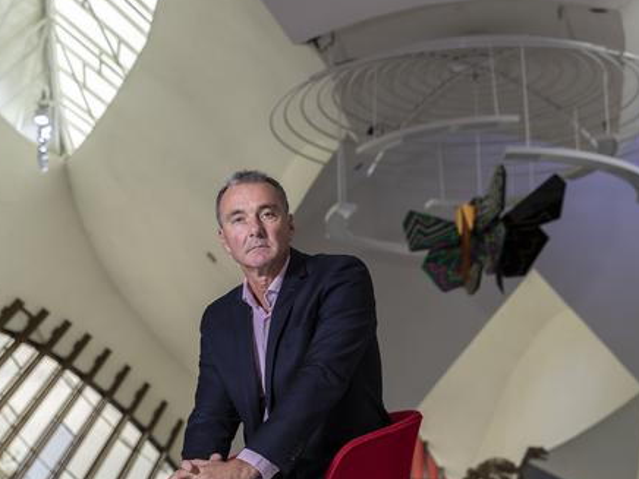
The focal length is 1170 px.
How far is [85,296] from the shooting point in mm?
27737

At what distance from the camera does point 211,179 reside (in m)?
19.7

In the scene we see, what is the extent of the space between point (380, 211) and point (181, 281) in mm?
7165

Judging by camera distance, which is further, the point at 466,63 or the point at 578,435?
the point at 578,435

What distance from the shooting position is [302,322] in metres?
2.57

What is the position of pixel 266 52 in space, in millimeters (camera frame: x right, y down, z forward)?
(-697, -2443, 15217)

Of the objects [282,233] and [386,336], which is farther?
[386,336]

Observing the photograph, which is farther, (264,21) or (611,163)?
(264,21)

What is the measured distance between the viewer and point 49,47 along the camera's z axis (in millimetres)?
23486

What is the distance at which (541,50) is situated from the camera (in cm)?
1292

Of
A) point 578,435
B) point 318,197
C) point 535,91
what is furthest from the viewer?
point 578,435

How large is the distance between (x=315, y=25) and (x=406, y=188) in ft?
24.0

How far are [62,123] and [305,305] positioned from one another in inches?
909

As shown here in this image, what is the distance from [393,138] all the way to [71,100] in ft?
45.0

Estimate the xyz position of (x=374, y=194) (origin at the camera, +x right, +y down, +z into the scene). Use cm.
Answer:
(88, -73, 1881)

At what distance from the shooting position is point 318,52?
13.1 metres

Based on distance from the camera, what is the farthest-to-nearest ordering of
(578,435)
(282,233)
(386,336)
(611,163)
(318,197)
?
1. (578,435)
2. (386,336)
3. (318,197)
4. (611,163)
5. (282,233)

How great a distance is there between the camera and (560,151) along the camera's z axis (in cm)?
1128

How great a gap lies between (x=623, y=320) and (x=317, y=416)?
17.6 m

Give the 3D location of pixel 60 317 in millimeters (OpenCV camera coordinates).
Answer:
(-6018, 1808, 26949)

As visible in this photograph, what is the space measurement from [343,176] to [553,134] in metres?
2.80

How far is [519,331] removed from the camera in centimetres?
2967

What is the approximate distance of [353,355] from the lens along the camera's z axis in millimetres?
2485
